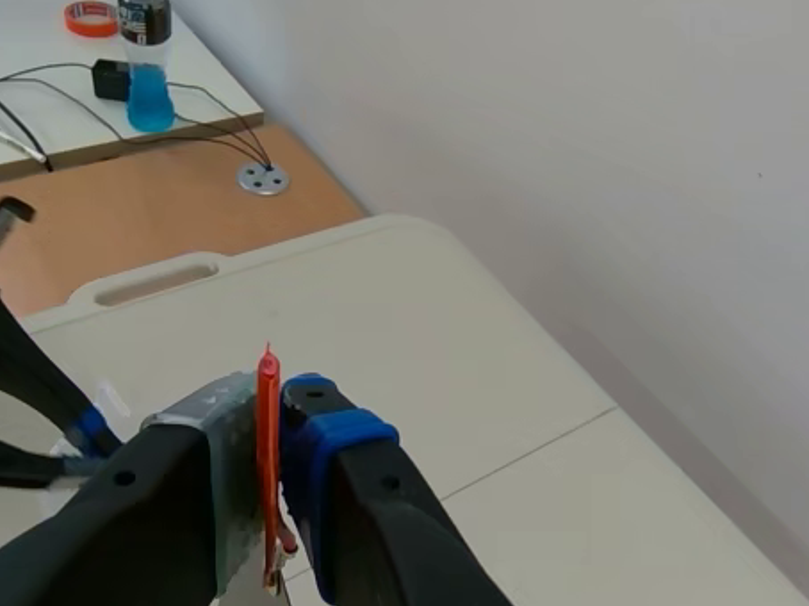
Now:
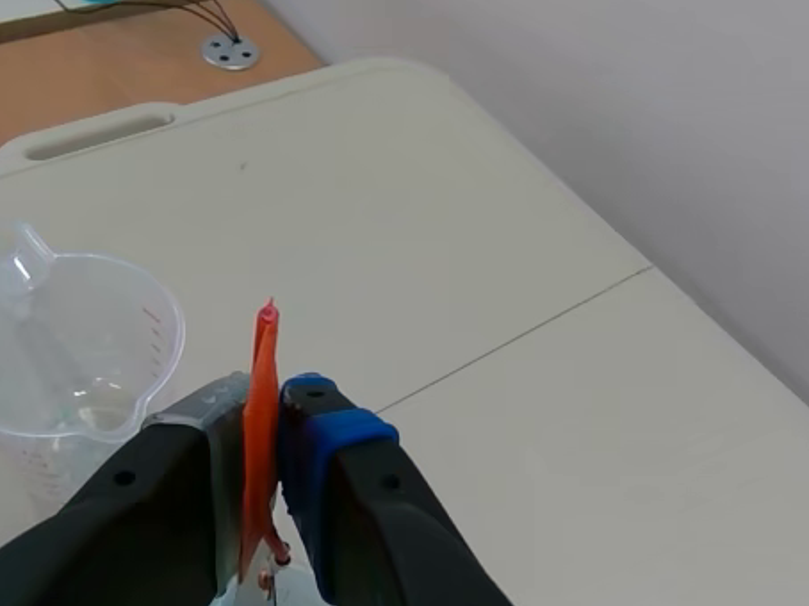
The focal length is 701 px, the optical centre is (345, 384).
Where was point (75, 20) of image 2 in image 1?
[129, 148]
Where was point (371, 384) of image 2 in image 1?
hidden
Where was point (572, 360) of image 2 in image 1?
[545, 491]
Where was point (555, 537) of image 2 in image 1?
out of view
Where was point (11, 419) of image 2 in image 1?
hidden
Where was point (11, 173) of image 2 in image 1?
[84, 317]
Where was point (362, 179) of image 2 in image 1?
[374, 325]
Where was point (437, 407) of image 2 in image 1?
hidden
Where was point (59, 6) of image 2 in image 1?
[116, 136]
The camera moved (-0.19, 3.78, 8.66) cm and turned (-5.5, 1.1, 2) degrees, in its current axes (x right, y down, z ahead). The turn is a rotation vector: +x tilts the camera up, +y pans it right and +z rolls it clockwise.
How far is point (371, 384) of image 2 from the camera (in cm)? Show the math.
Same point in image 1: hidden, so can't triangulate
Depth ≈ 39.2 cm
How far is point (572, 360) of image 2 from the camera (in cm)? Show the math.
Same point in image 1: (545, 491)
Lens distortion: small
Without the rotation = (545, 491) rotated by (5.5, -1.1, -2) degrees = (531, 416)
Disparity in y = 416 - 360 = 56 px
Pixels from centre = 416 - 384 = 32 px
Depth = (focal length · move down - pixels from centre · move ahead) / disparity = (701 · 3.78 - 32 · 8.66) / 56 = (2649.78 - 277.12) / 56 = 2372.66 / 56 = 42.4 cm
